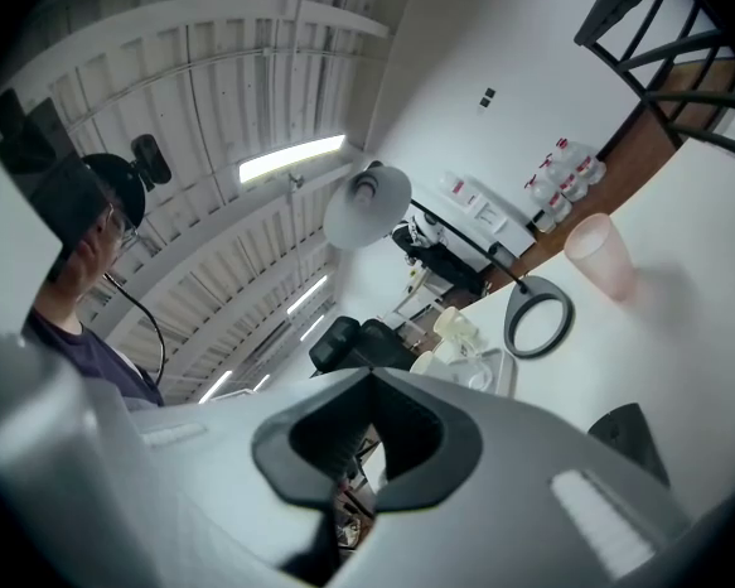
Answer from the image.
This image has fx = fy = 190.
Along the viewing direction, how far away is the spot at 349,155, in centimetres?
around 257.9 centimetres
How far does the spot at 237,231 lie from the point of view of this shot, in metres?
around 1.749 metres
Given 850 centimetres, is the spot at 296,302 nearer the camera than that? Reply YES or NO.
YES
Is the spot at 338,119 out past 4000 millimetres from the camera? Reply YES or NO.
NO
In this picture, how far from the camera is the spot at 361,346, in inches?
around 43.7 inches
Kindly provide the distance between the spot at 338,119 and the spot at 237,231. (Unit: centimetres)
around 213.1 centimetres
